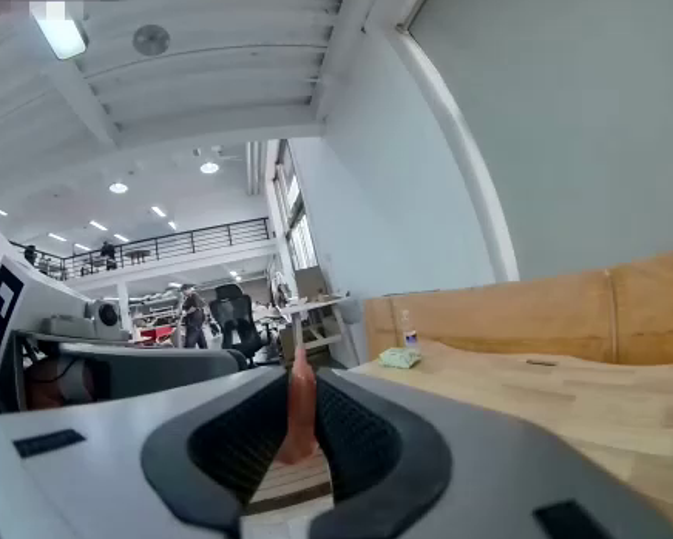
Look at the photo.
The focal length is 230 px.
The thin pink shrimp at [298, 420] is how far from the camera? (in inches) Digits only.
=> 4.0
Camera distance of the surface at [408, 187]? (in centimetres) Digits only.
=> 134.2
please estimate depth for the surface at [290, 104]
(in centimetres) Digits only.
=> 205.5
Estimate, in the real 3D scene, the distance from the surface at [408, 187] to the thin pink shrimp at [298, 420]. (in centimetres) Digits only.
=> 143.5
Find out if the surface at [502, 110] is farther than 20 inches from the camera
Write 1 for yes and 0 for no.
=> 1
